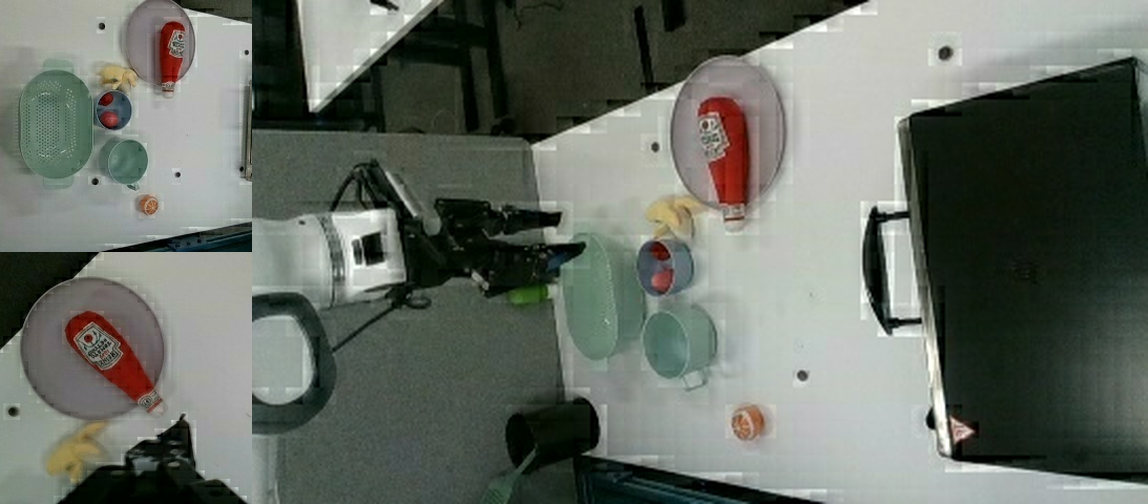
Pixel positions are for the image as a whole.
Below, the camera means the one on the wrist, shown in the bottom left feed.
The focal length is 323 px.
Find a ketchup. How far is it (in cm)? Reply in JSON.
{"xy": [111, 359], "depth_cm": 49.5}
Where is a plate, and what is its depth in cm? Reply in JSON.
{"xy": [50, 375], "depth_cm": 54.1}
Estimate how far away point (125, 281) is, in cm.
54.4
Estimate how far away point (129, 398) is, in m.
0.543
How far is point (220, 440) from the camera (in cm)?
55.5
